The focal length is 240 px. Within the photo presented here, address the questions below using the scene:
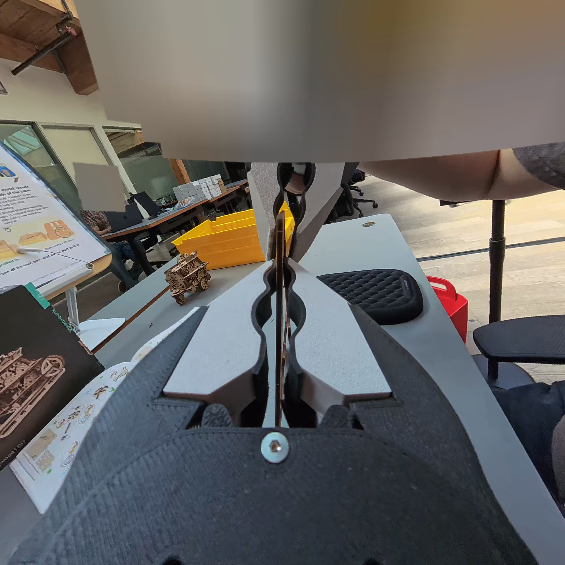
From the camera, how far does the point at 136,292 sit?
67.4 centimetres

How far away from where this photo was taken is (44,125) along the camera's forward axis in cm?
367.5

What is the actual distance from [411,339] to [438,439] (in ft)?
0.84

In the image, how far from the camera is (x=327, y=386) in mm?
66

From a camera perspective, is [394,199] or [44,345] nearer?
[44,345]

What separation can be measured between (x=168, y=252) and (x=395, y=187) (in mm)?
4141

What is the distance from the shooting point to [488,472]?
0.16 m

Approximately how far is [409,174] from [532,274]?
1.67 m

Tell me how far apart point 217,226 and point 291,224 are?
26.2cm

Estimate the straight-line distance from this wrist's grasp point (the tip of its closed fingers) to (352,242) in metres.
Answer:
0.46

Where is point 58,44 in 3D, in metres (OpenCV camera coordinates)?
(-2.890, -3.076, 3.061)

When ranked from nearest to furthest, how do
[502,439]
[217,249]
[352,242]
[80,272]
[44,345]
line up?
1. [502,439]
2. [44,345]
3. [80,272]
4. [352,242]
5. [217,249]

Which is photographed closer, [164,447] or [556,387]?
[164,447]

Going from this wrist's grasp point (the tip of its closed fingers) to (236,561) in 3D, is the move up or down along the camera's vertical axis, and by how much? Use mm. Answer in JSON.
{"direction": "down", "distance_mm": 58}

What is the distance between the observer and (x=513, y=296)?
125.8cm

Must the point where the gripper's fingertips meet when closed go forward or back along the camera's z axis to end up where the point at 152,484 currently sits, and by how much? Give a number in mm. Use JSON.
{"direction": "back", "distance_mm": 108}

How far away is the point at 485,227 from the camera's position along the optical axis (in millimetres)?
1983

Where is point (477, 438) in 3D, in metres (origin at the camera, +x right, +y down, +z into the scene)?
(0.150, 0.120, 0.182)

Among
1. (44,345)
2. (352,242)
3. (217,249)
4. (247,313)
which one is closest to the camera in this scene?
(247,313)

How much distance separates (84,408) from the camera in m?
0.30

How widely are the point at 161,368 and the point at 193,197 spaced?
340.3cm

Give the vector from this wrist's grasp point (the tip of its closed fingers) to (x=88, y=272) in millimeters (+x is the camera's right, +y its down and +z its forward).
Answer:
(-367, -4, 297)

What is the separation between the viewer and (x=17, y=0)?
2876 millimetres

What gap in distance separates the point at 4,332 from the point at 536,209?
3.12 meters

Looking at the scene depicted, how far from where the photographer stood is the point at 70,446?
265mm

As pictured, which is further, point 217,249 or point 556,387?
point 217,249

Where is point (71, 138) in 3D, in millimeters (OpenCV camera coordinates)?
(-3610, -2458, 4053)
